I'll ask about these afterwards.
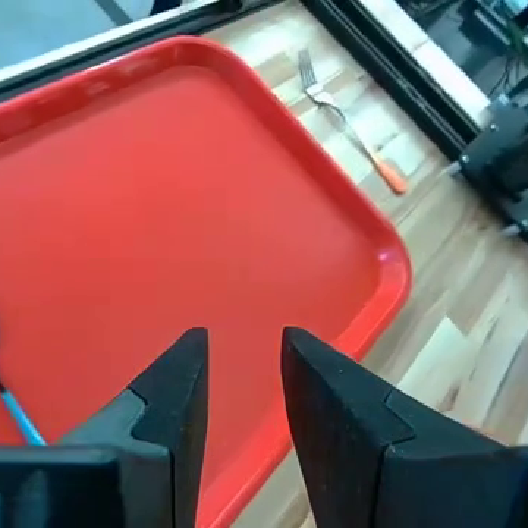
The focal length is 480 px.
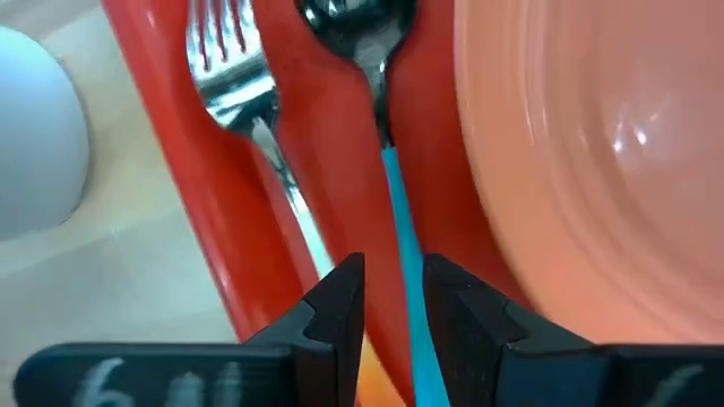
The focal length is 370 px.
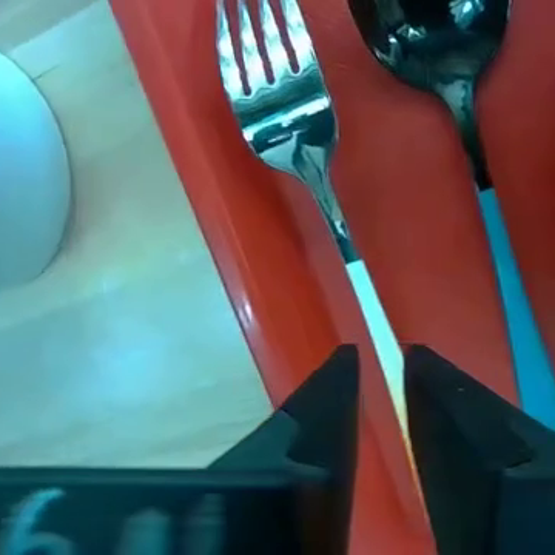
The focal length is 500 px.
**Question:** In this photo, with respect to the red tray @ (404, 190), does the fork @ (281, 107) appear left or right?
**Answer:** Left.

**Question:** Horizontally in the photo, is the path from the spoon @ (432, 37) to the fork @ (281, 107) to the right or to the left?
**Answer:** Left.

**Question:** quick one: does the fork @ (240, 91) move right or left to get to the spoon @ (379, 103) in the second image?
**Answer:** Right.

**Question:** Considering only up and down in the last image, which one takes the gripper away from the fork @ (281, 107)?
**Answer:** Down.

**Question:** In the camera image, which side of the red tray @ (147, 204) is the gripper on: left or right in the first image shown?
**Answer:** Right.

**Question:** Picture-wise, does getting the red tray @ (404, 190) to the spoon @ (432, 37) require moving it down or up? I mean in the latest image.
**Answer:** Up.

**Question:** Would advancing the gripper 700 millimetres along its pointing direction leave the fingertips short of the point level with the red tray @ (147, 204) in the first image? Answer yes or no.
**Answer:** No.

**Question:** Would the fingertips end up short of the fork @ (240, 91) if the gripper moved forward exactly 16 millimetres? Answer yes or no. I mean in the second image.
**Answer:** Yes.

